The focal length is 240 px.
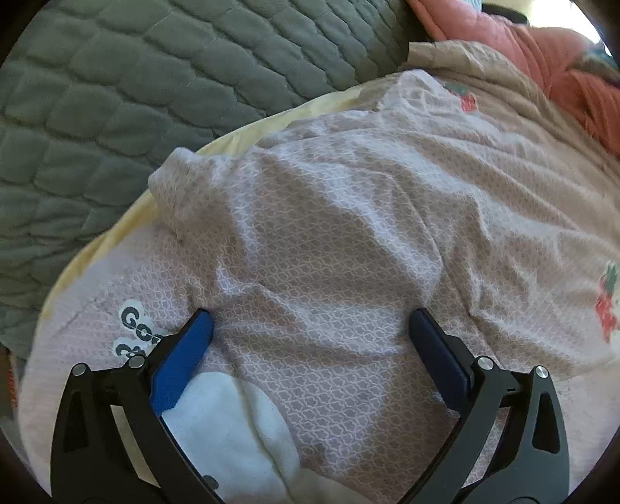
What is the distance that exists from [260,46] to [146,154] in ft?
0.475

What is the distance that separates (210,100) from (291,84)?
0.310 ft

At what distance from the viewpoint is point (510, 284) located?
0.068 meters

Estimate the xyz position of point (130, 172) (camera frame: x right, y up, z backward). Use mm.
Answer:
(-141, 59, -140)

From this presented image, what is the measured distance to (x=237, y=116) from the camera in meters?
0.189

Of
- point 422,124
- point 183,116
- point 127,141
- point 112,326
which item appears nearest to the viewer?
point 112,326

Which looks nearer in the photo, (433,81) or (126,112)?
(126,112)

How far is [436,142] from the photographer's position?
0.092 m

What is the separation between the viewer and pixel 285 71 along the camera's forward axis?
19.7 cm

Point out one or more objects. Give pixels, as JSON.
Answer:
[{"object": "pink bedsheet", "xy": [349, 232]}]

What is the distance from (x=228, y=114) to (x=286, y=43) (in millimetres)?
103

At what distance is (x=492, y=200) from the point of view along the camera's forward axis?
0.274ft

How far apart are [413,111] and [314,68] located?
17.1cm

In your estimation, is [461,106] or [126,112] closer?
[126,112]

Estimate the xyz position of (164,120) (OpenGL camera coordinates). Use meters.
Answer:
(-0.115, 0.100, -0.142)

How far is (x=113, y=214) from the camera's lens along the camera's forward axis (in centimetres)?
14.5

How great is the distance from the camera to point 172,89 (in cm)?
13.3

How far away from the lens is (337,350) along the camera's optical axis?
0.211 ft
